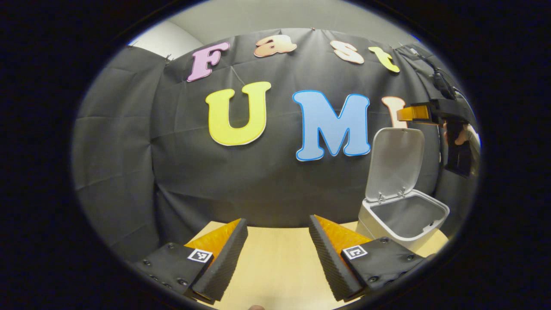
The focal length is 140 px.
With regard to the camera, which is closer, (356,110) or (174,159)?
(356,110)

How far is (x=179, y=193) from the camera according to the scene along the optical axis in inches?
26.71

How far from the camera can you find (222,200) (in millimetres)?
643

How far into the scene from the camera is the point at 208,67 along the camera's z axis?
0.627 metres

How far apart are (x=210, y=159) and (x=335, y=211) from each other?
0.681 meters

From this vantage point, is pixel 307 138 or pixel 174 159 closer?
pixel 307 138

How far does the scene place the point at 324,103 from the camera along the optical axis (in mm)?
558

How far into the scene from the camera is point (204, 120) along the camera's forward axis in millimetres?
633

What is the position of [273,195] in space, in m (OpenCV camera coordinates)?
(-0.004, 0.198, 0.610)

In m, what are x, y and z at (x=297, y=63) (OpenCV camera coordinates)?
(0.118, -0.560, 0.567)

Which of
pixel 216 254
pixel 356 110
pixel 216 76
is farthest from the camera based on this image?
pixel 216 76

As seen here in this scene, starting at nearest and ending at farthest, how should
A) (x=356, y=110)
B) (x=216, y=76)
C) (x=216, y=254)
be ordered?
(x=216, y=254), (x=356, y=110), (x=216, y=76)

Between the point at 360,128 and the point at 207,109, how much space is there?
0.775m

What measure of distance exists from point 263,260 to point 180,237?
0.850 m

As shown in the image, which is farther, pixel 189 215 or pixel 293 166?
pixel 189 215

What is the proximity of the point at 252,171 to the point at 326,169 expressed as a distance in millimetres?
334

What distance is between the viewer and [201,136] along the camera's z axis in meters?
0.638

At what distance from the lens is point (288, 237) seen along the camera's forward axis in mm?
523

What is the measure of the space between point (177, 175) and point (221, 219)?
0.393m

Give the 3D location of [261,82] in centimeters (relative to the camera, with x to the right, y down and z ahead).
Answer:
(-6.6, -41.7, 59.0)

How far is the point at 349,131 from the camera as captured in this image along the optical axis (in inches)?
21.83

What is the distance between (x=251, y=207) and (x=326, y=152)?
0.463m

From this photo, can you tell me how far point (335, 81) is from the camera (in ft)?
1.802
